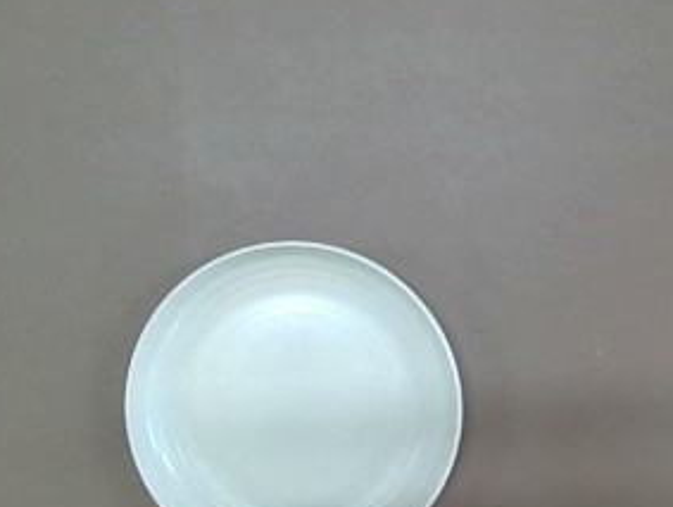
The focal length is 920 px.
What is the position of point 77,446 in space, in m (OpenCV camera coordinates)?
(-0.158, 0.119, 0.578)

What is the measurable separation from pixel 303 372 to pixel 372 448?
0.205ft

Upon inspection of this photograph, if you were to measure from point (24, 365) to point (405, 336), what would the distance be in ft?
0.766

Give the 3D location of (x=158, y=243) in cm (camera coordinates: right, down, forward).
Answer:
(-10.6, -0.5, 57.0)

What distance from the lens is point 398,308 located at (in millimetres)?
545

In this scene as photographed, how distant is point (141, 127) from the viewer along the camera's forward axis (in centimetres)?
57.0

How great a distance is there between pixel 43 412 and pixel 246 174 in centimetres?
19.2

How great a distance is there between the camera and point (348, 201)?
559mm

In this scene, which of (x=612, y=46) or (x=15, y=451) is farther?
(x=15, y=451)

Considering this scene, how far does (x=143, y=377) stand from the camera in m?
0.553

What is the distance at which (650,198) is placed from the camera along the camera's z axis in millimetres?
543

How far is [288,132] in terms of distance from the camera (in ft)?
1.842

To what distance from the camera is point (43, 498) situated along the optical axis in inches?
22.86

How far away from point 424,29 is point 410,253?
0.133m

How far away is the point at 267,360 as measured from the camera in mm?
562

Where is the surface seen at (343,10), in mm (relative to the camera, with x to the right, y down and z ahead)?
(6, -143, 557)

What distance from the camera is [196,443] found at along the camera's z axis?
0.563 metres

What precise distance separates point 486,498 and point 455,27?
286 millimetres

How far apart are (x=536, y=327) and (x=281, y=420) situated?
6.48 inches
